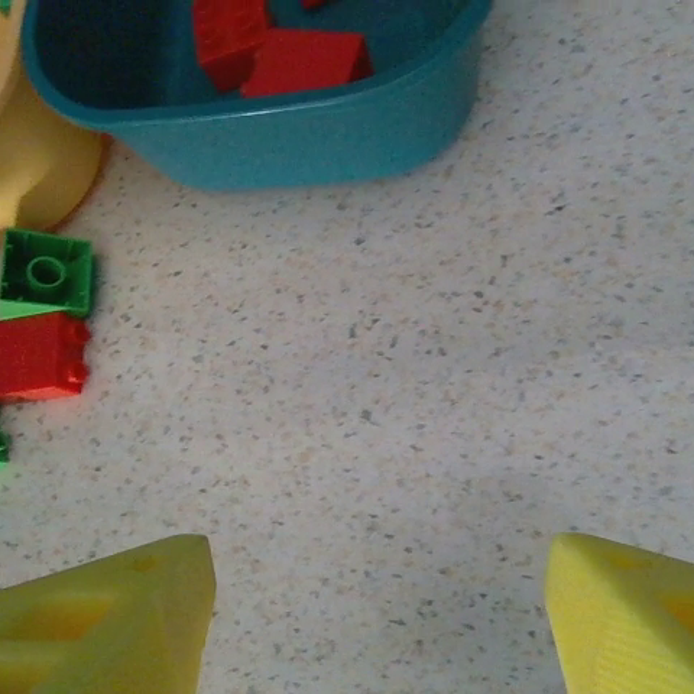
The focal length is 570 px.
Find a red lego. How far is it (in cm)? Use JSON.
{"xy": [31, 354], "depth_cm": 22.1}
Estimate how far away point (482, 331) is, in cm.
20.0
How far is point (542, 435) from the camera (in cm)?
18.7
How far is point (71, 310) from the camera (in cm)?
22.5
